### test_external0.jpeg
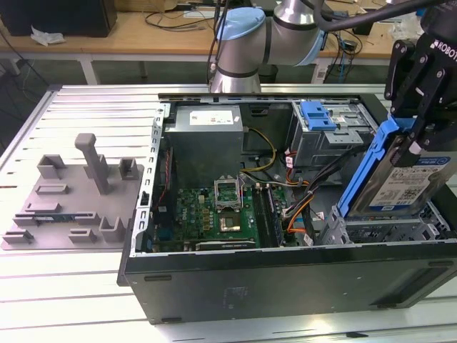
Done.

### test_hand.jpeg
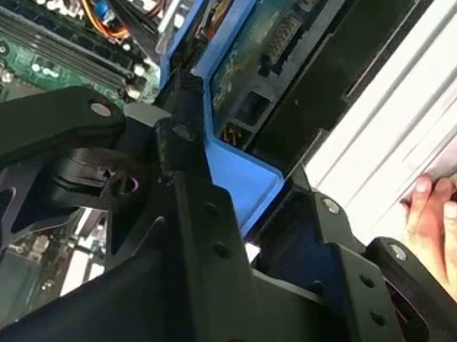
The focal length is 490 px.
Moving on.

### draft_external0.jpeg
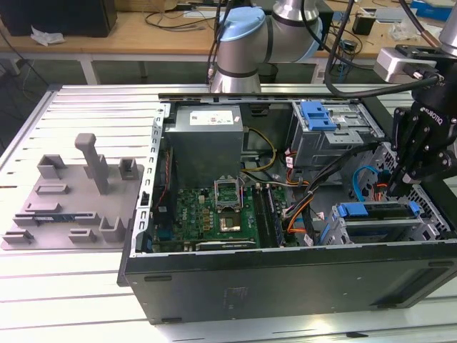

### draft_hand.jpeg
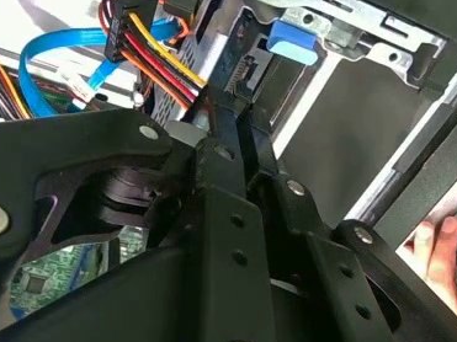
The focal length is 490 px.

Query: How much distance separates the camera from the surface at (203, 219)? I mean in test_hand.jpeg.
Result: 8.9cm.
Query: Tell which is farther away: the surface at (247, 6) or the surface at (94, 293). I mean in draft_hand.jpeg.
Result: The surface at (247, 6).
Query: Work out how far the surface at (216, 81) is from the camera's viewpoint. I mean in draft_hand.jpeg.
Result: 18.2cm.
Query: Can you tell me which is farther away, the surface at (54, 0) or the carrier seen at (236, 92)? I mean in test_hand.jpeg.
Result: The surface at (54, 0).
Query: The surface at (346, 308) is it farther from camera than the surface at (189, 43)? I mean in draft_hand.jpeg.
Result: No.
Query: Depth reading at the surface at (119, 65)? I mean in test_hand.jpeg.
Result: 38.9cm.
